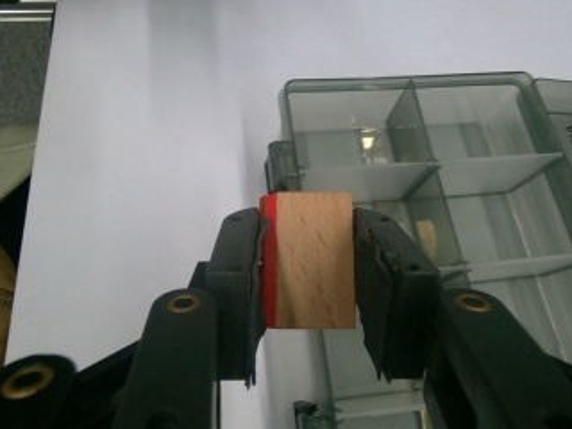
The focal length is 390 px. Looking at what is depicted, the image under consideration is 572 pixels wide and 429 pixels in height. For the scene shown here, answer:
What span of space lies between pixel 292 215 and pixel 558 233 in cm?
18.5

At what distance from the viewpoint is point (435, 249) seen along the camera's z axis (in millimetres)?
184

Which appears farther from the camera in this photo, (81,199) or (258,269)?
(81,199)

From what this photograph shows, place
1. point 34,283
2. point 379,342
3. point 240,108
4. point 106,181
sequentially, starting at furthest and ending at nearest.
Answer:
point 240,108 > point 106,181 > point 34,283 > point 379,342

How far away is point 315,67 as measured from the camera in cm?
24.7

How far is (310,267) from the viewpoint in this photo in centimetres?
8.3

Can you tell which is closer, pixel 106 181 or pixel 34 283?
pixel 34 283

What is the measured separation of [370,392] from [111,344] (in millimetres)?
123

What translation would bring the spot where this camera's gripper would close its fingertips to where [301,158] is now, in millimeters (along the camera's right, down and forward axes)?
(4, -38, 108)

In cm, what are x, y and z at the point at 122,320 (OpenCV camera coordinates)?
(-7.7, 5.0, 18.1)

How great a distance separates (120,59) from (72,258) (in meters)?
0.125

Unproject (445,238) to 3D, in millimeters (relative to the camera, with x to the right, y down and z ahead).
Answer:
(71, 11, 175)

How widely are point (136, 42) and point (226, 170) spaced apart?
0.351 ft

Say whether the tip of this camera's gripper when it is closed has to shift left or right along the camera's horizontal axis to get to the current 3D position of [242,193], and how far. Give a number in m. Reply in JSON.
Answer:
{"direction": "left", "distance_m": 0.029}

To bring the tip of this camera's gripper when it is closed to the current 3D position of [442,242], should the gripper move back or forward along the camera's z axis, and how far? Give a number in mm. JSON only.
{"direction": "forward", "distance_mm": 66}

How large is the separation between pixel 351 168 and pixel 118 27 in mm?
181

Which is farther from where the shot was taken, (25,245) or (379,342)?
(25,245)

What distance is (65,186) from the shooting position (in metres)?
0.200

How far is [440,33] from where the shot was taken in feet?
0.879

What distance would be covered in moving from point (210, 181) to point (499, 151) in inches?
6.64

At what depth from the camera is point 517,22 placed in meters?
0.279

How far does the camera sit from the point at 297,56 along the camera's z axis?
0.814 feet

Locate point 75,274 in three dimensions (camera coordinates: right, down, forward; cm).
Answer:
(-10.2, 2.9, 18.5)

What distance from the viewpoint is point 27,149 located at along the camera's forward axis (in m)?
0.291

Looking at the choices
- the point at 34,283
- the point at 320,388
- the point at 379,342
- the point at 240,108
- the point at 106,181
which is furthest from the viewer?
the point at 240,108

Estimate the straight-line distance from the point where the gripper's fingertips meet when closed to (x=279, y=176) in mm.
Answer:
71

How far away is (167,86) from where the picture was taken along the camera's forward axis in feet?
0.754
